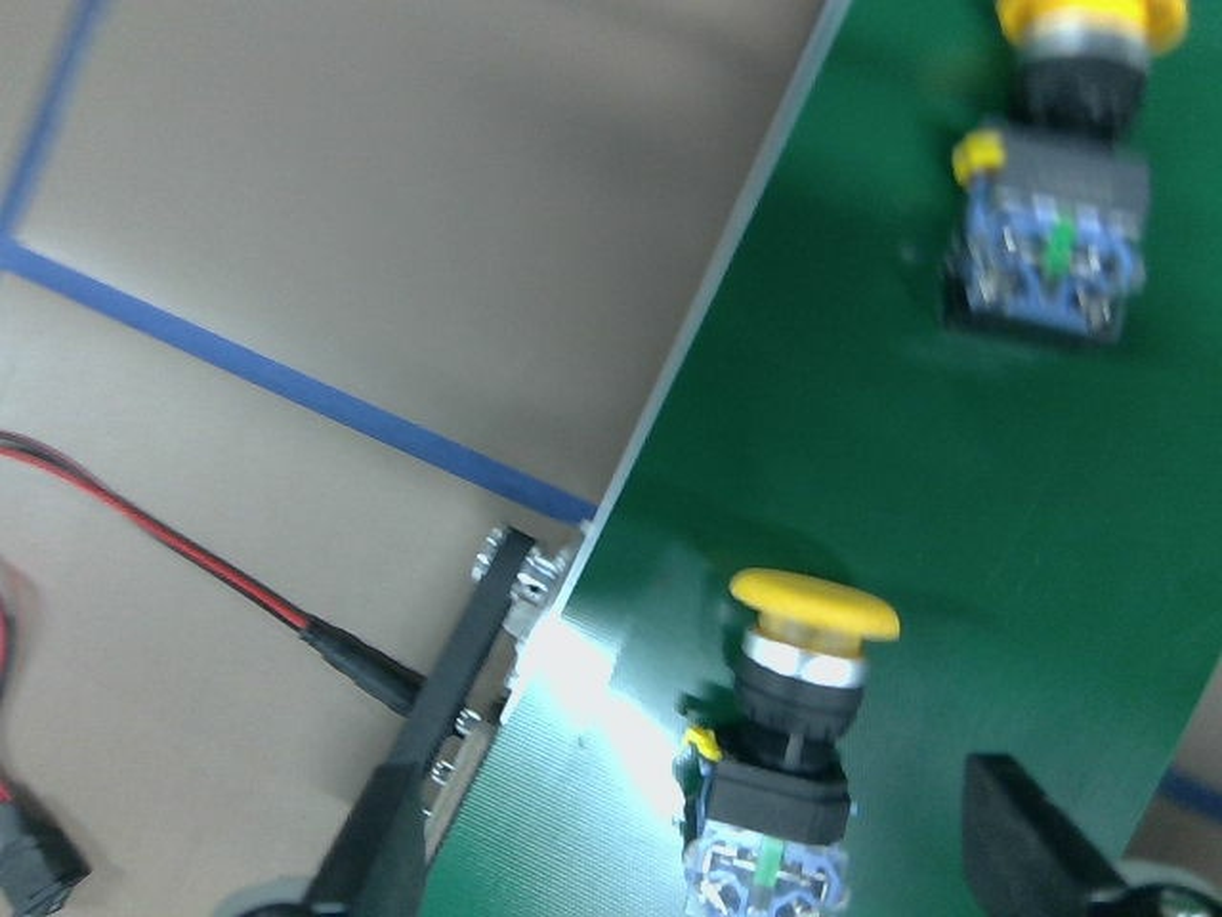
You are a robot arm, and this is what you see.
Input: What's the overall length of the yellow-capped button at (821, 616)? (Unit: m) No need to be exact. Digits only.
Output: 0.04
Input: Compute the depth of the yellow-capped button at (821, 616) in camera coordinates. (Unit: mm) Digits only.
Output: 206
